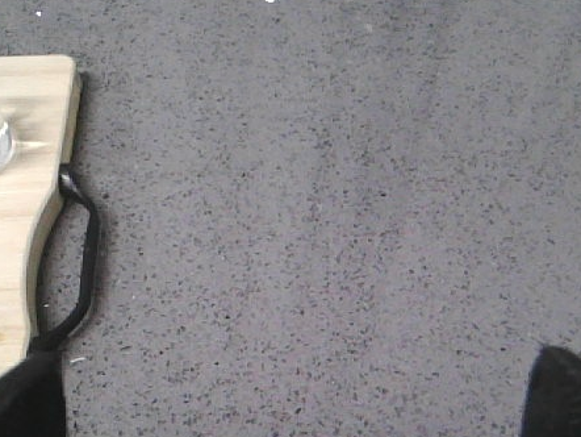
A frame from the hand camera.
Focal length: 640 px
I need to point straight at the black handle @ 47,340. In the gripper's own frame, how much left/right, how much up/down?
It's 109 millimetres to the left and 73 millimetres down in the gripper's frame.
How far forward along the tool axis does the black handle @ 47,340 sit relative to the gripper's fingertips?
143 millimetres.
